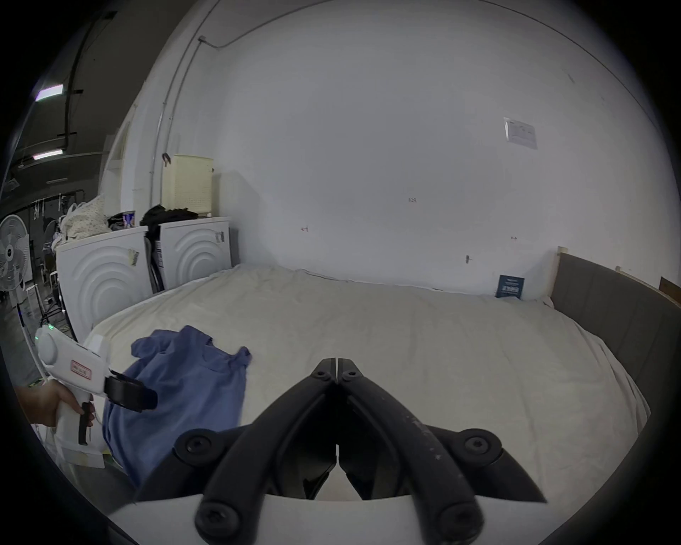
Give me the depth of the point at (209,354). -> approx. 15.8 in
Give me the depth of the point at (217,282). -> approx. 35.4 in
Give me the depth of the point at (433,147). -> approx. 34.0 in
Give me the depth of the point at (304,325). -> approx. 23.5 in
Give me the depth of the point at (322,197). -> approx. 45.2 in
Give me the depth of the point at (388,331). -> approx. 22.8 in
